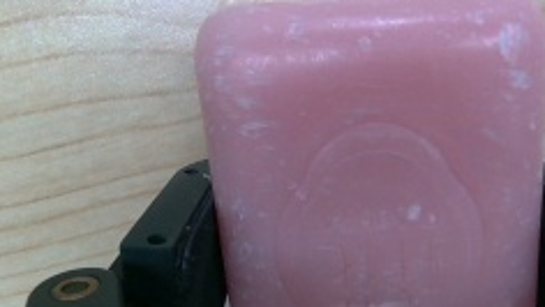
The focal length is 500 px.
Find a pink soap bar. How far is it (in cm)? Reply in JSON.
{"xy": [372, 93], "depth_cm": 6.8}
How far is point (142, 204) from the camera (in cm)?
11.1
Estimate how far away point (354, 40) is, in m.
0.07
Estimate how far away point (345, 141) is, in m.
0.07
